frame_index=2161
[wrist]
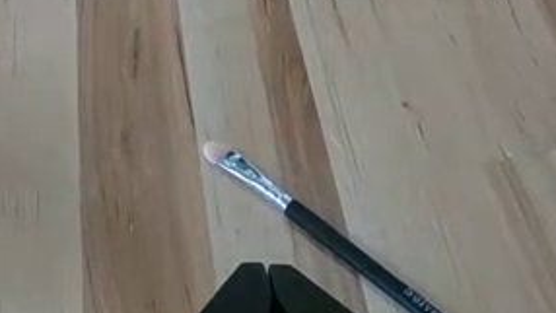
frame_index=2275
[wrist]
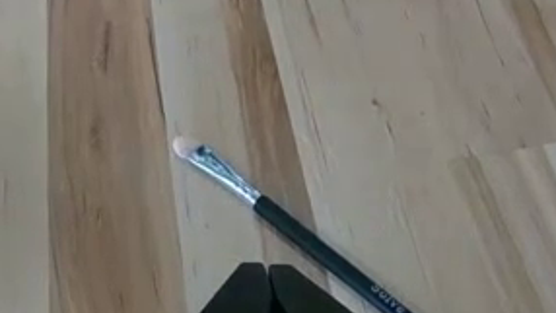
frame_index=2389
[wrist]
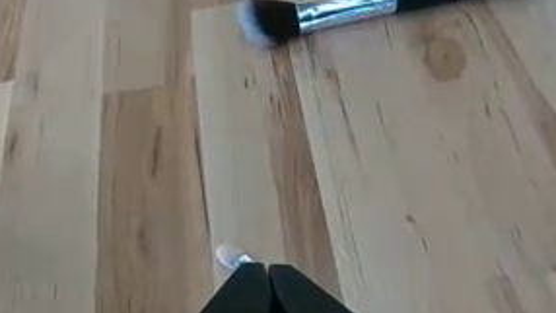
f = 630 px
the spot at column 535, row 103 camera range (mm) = 264
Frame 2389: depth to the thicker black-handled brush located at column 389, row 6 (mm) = 297
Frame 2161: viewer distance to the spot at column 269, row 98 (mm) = 230
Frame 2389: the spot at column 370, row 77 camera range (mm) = 279
